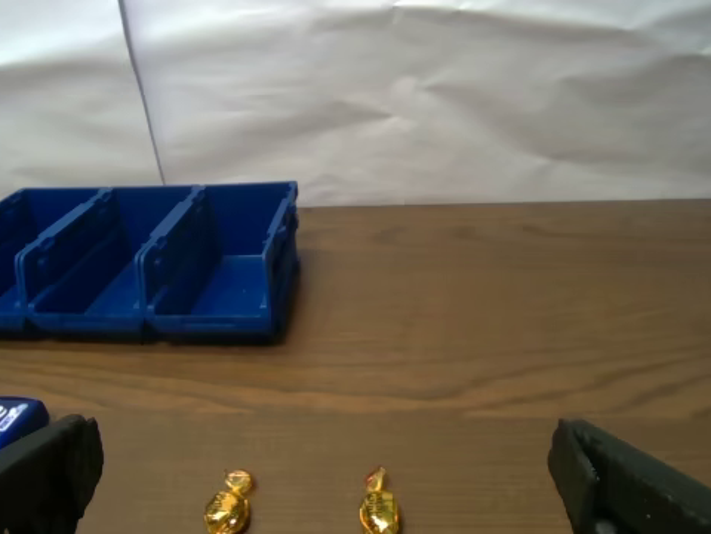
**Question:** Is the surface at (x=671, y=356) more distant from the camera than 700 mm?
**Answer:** No

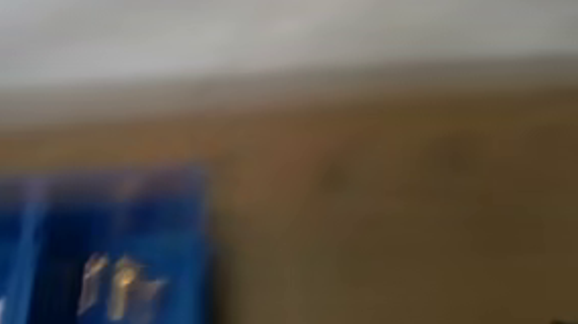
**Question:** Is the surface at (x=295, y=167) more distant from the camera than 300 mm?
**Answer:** Yes

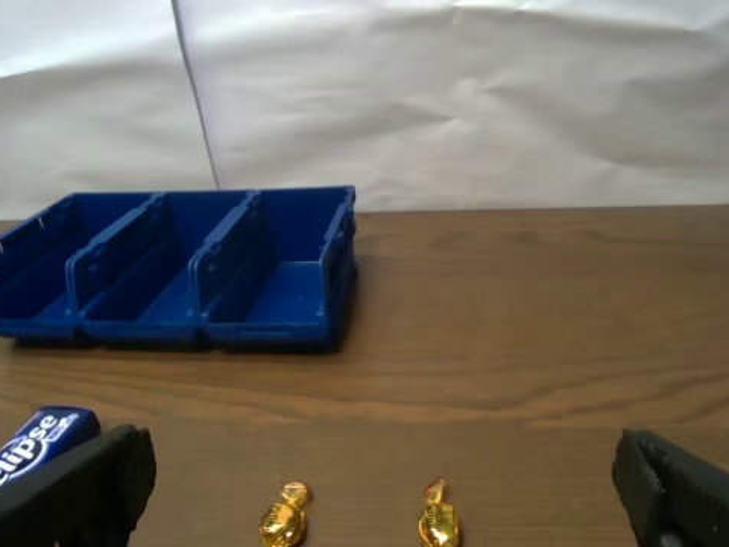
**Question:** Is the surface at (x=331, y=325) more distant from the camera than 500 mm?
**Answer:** No

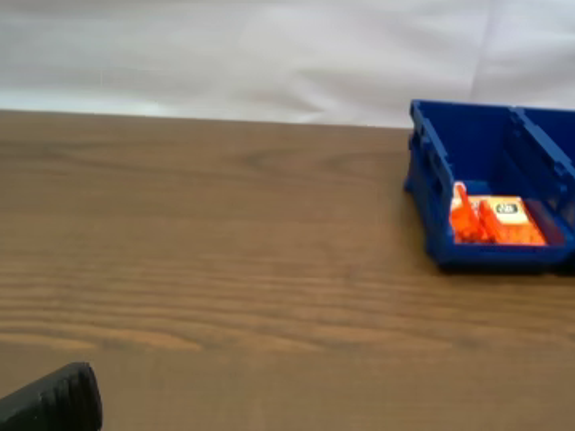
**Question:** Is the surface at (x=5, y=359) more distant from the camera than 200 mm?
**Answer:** Yes

